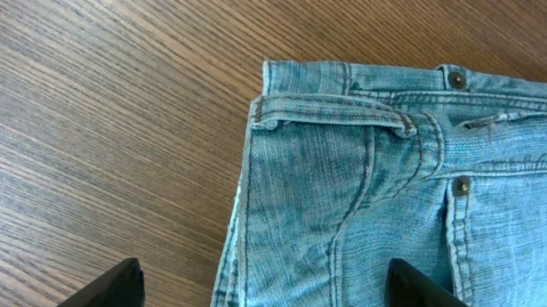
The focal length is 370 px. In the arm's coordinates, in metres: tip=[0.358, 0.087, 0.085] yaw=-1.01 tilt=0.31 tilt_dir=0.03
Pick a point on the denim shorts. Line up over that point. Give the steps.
Denim shorts: at (451, 168)
Where the gripper would land: (236, 177)
Error right in the picture ≈ 0.110 m
Error up in the picture ≈ 0.004 m
Picture right, in the arm's axes = (cos(yaw), sin(yaw)) = (cos(-1.01), sin(-1.01)) = (0.532, -0.847)
Picture up, in the arm's axes = (-sin(yaw), cos(yaw)) = (0.847, 0.532)
Move = error right · picture right + error up · picture up = 0.110 · (0.532, -0.847) + 0.004 · (0.847, 0.532) = (0.062, -0.091) m
Goal = tip + move = (0.358, 0.087) + (0.062, -0.091) = (0.420, -0.004) m
Distance to move = √(0.062² + (-0.091)²) = 0.110 m
Lined up to begin with (within 0.02 m)? 0.110 ≥ 0.02, so no
